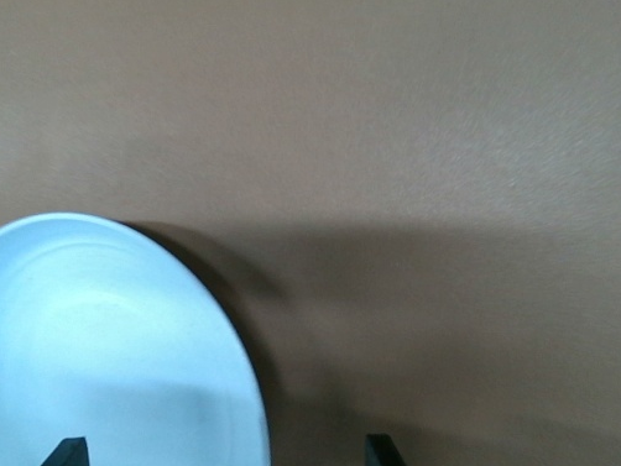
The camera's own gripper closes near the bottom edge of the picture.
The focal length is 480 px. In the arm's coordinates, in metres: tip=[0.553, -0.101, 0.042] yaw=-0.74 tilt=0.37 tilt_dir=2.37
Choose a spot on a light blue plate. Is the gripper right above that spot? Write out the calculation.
Light blue plate: at (95, 381)
Spot straight below the gripper: (266, 405)
Offset right in the image ≈ -0.094 m
Offset up in the image ≈ -0.002 m
Image right, in the arm's axes = (cos(yaw), sin(yaw)) = (cos(-0.74), sin(-0.74)) = (0.738, -0.674)
Image up, in the arm's axes = (-sin(yaw), cos(yaw)) = (0.674, 0.738)
Move = offset right × image right + offset up × image up = -0.094 × (0.738, -0.674) + (-0.002) × (0.674, 0.738) = (-0.071, 0.062) m
Goal = tip + move = (0.553, -0.101) + (-0.071, 0.062) = (0.482, -0.039) m
Distance to move = √((-0.071)² + 0.062²) = 0.094 m
Lined up (within 0.02 m)? 0.094 ≥ 0.02, so no
